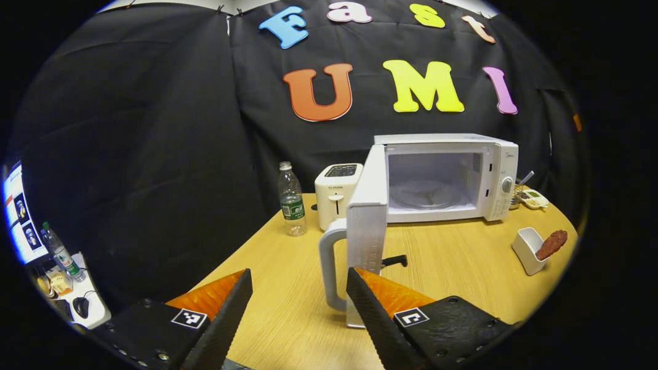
depth to the spot at pixel [329, 219]: 48.7 centimeters
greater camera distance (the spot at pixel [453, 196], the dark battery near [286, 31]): no dark battery in view
